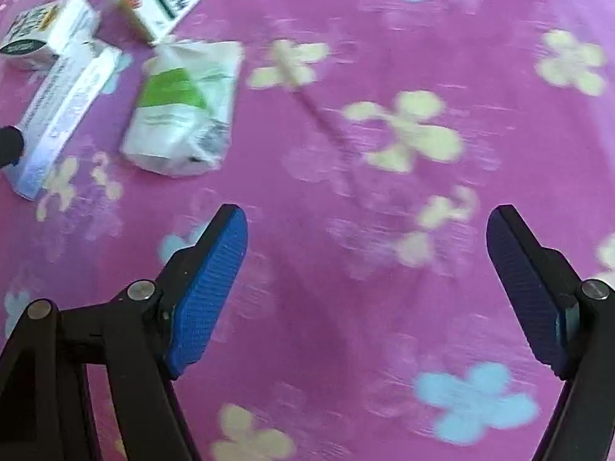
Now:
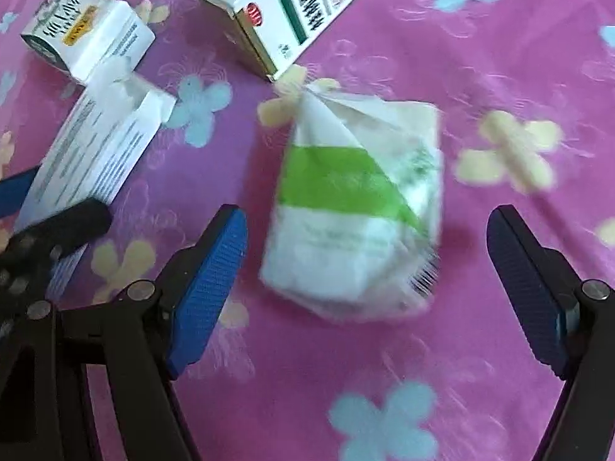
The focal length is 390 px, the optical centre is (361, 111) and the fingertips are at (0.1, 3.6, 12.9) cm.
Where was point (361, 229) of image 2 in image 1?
[173, 111]
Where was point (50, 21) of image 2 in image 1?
[21, 27]
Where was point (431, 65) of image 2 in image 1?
[245, 19]
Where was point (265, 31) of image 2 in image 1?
[143, 11]
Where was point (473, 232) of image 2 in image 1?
[251, 116]
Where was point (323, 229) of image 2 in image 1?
[154, 115]
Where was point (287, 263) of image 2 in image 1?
[134, 139]
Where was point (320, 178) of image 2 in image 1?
[159, 88]
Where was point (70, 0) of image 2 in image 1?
[38, 10]
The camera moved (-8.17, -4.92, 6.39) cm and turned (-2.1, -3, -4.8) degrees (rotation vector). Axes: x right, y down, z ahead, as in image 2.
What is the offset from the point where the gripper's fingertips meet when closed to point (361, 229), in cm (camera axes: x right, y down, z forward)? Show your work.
In image 1: (173, 111)
Lens distortion: too large to triangulate
Depth by eye ≈ 11.5 cm
Right of the camera = (x - centre x) · depth / focal length = (361 - 361) · 11.5 / 390 = 0.0 cm
Down from the camera = (y - centre y) · depth / focal length = (229 - 111) · 11.5 / 390 = 3.5 cm
Offset = (right, down, depth) - fingertips = (0.0, 3.5, 11.5) - (0.1, 3.6, 12.9) = (-0.1, -0.1, -1.4) cm
Is that point where the fingertips would close? yes
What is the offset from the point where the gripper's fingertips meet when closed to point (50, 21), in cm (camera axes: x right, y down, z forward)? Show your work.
In image 1: (21, 27)
Lens distortion: too large to triangulate
Depth by eye ≈ 18.4 cm
Right of the camera ≈ -19.9 cm
Down from the camera ≈ -5.7 cm
Offset = (right, down, depth) - fingertips = (-19.9, -5.7, 18.4) - (0.1, 3.6, 12.9) = (-20.0, -9.3, 5.5) cm
Is that point where the fingertips would close? no
